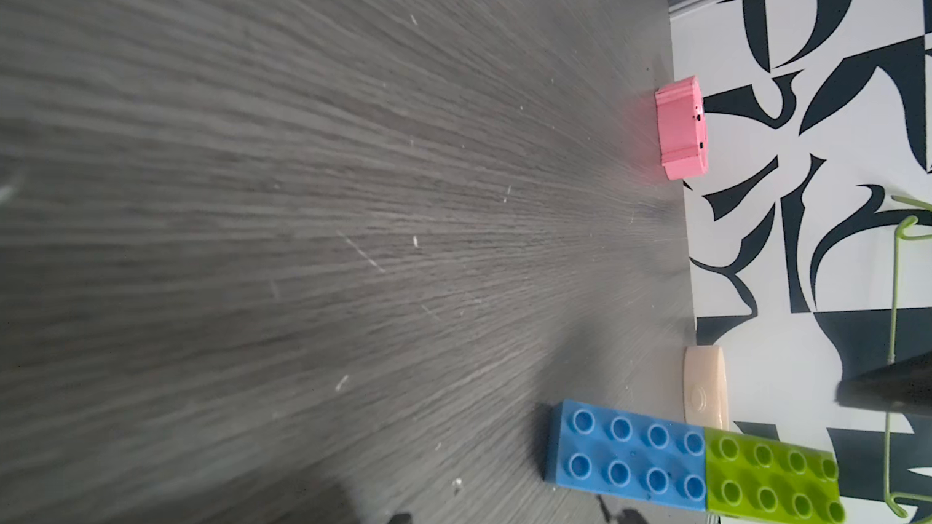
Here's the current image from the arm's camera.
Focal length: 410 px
(1) Is the blue brick at pixel <614, 451> to the right of the lime green brick at pixel <770, 481> or to the left of it, in the image?
A: left
B: right
Solution: A
(2) Is the 4 cm finger gap wide enough to fit the lime green brick at pixel <770, 481>?
A: Yes
B: No
Solution: A
